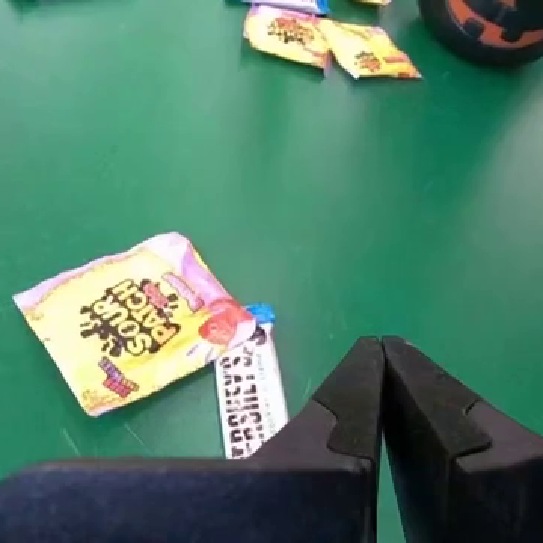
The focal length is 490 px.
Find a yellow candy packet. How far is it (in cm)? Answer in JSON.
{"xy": [133, 317], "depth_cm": 21.5}
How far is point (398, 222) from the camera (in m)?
0.314
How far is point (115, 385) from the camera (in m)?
0.196
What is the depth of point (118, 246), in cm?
24.5
